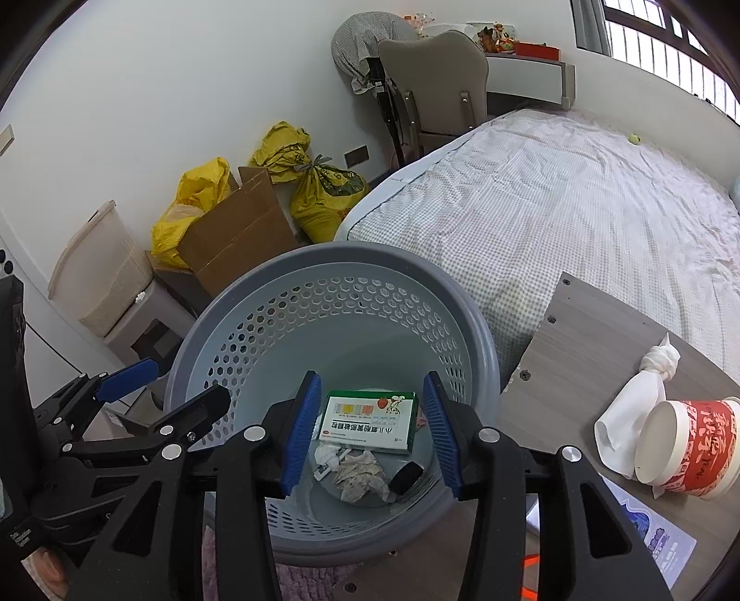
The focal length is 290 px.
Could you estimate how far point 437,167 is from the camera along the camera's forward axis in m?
0.572

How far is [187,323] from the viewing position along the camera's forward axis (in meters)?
0.801

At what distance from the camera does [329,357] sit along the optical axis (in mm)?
363

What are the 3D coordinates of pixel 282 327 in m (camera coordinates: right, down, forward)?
(-0.100, 0.013, 0.314)

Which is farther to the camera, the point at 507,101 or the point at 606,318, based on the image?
the point at 507,101

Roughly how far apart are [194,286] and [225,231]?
16.18 inches

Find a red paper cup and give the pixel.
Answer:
(684, 448)

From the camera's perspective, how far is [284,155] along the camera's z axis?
3.286ft

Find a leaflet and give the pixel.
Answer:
[666,550]

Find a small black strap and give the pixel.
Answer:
(406, 476)

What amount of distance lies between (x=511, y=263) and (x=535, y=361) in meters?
0.220

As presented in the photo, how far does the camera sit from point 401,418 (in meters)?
0.342

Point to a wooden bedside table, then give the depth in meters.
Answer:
[601, 342], 0.170 meters

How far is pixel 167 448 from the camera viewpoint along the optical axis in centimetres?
6.3

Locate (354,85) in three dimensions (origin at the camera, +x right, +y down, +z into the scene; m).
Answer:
(-0.076, -1.103, 1.035)

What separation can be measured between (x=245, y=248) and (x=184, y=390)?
79.4 centimetres

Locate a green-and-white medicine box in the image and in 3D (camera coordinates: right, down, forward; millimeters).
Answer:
(370, 420), at (0, 137, 355)

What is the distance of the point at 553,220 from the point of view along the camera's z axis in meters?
0.394

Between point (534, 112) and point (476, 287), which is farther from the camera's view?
point (534, 112)

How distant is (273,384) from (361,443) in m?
0.133

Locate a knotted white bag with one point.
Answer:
[633,402]

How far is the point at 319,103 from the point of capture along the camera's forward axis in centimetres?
108.5

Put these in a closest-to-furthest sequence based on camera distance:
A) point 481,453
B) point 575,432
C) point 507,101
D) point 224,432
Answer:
point 481,453 < point 575,432 < point 224,432 < point 507,101
